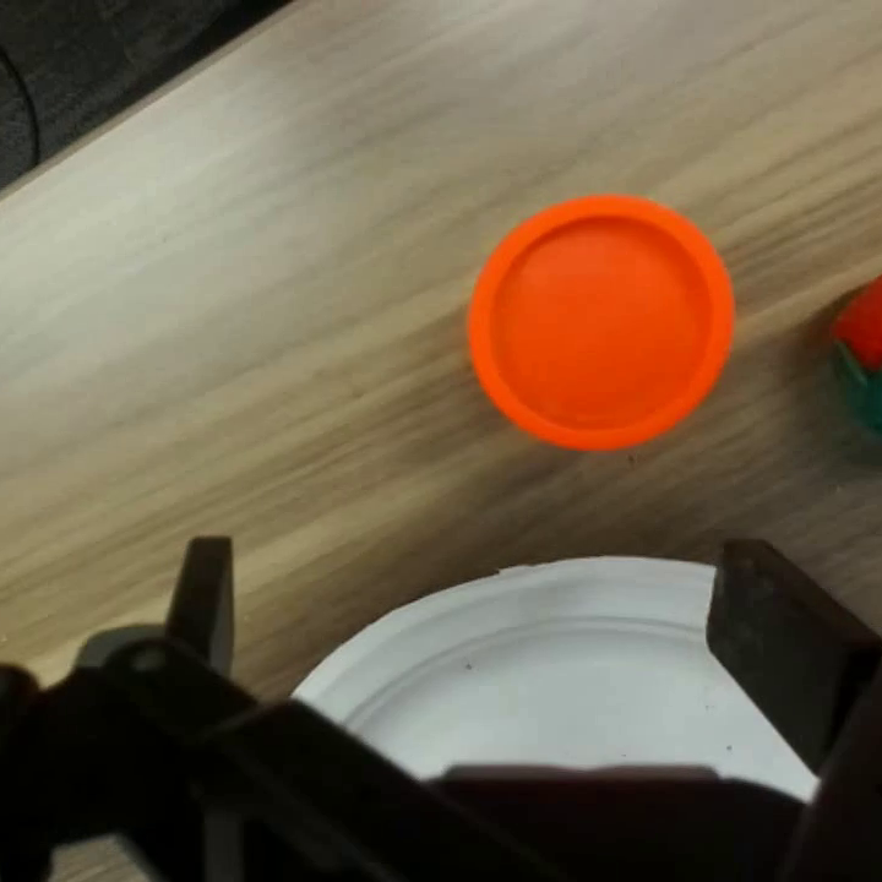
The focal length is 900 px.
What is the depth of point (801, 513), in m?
0.237
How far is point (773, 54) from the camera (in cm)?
21.4
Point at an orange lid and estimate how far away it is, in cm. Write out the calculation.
Position in the image: (599, 322)
Opposite edges: (468, 322), (733, 322)
Size in pixels = 733 - 468 = 265 px
Physical size ≈ 5.1 cm
Depth = focal length · physical size / size in pixels = 900 · 5.1 / 265 = 17.3 cm
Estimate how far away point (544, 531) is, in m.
0.245
